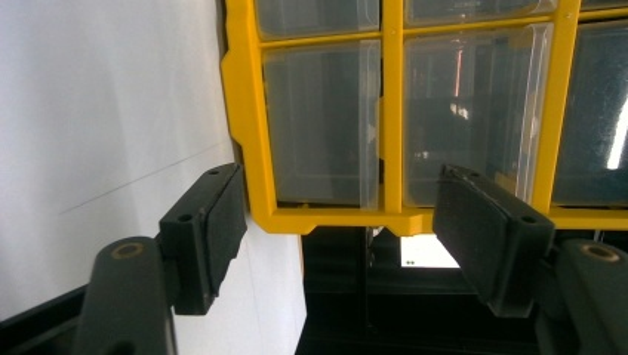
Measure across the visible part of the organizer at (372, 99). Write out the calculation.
Physical size ≈ 22.6 cm
Edge pixels: (228, 117), (581, 117)
Size in the image = 581 − 228 = 353 px
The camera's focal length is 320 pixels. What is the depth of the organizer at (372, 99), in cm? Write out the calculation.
Distance = focal length × physical size / size in the image = 320 × 22.6 / 353 = 20.5 cm
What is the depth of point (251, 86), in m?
0.22
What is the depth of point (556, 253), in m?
0.07
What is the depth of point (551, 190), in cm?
21.0
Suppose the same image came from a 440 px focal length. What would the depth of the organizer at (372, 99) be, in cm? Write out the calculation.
Distance = focal length × physical size / size in the image = 440 × 22.6 / 353 = 28.2 cm
